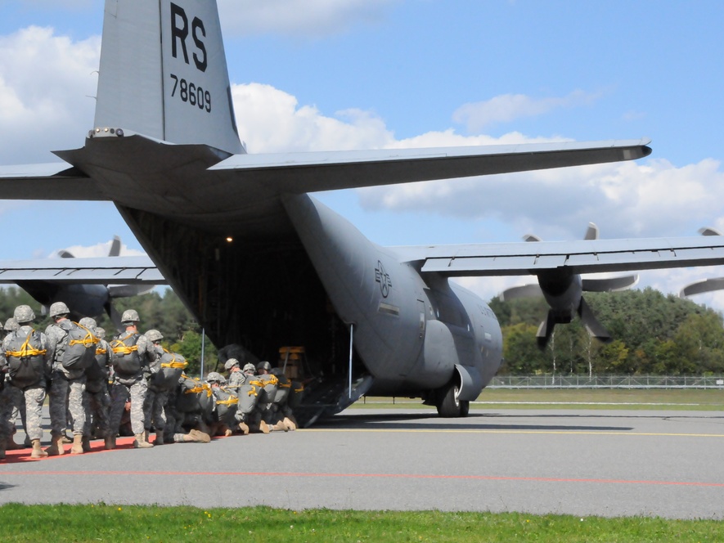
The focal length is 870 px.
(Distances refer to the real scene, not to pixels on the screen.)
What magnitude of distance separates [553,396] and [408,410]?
693 inches

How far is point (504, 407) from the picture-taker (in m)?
30.5

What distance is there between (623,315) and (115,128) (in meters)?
51.0

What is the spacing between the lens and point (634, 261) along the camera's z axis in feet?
58.4

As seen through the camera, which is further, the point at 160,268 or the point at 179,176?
the point at 160,268

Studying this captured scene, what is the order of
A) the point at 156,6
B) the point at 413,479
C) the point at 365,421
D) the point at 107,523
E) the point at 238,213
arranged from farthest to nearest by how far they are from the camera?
1. the point at 365,421
2. the point at 238,213
3. the point at 156,6
4. the point at 413,479
5. the point at 107,523

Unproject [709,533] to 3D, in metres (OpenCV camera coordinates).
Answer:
(2.23, 1.68, 5.65)

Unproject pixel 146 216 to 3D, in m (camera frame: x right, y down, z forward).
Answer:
(-3.71, -0.95, 14.99)

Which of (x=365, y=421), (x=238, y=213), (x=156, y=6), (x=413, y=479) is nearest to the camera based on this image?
(x=413, y=479)

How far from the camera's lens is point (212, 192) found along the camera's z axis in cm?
1357

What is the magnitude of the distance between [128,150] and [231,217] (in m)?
3.75

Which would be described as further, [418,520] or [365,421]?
[365,421]

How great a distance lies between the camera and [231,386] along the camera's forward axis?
47.0 ft

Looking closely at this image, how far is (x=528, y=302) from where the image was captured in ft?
119

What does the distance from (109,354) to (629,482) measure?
22.7 ft

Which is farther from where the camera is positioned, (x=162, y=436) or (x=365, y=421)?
(x=365, y=421)

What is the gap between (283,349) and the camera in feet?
57.6

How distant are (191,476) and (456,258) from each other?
1214 centimetres

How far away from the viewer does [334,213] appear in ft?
53.1

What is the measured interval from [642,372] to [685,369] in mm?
2643

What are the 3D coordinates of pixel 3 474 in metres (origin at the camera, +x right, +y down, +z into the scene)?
(-3.73, 2.11, 9.00)

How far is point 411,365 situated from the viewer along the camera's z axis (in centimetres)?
1857

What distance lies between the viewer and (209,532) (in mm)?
5687
